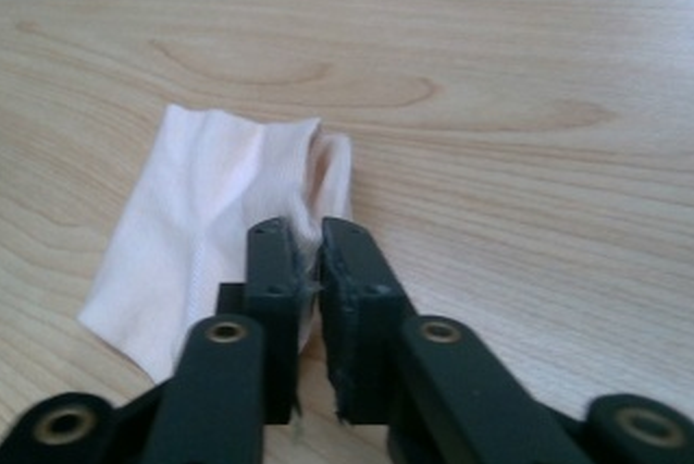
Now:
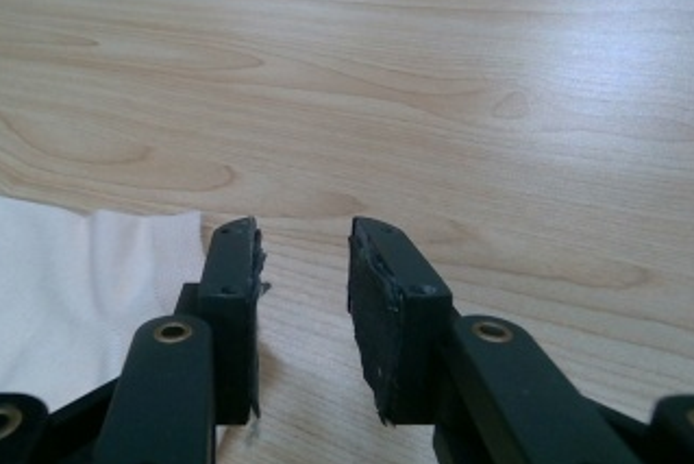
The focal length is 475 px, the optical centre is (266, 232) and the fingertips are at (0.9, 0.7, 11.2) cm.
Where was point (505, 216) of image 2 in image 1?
out of view
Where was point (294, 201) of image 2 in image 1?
[515, 112]
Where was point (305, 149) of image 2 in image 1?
[521, 53]
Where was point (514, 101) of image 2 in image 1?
out of view
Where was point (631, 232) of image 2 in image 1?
out of view
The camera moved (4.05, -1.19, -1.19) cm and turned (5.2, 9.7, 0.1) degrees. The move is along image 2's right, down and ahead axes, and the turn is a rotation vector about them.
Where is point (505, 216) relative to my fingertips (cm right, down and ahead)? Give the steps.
Match in image 1: out of view, so can't triangulate
Estimated depth ≈ 14.9 cm
Right of the camera = (x - centre x) * depth / focal length = (505 - 266) * 14.9 / 475 = 7.5 cm
Down from the camera = (y - centre y) * depth / focal length = (216 - 232) * 14.9 / 475 = -0.5 cm
From the fingertips = (right, down, depth) - fingertips = (7.5, -0.5, 14.9) - (0.9, 0.7, 11.2) = (6.6, -1.2, 3.7) cm
Between the fingers? no
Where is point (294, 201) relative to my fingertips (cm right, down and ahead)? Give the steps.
Match in image 1: (515, 112)
Lens distortion: small
Corrected for the turn = (515, 112) rotated by (-5.2, -9.7, -0.1) degrees = (416, 163)
Shift in x = 416 - 294 = 122 px
Pixels from centre = 416 - 266 = 150 px
Depth = (focal length * move right - pixels from centre * move ahead) / shift = (475 * 4.05 - 150 * (-1.19)) / 122 = (1923.75 - (-178.5)) / 122 = 2102.25 / 122 = 17.2 cm
Right of the camera = (x - centre x) * depth / focal length = (294 - 266) * 17.2 / 475 = 1.0 cm
Down from the camera = (y - centre y) * depth / focal length = (201 - 232) * 17.2 / 475 = -1.1 cm
From the fingertips = (right, down, depth) - fingertips = (1.0, -1.1, 17.2) - (0.9, 0.7, 11.2) = (0.1, -1.8, 6.0) cm
Between the fingers? no
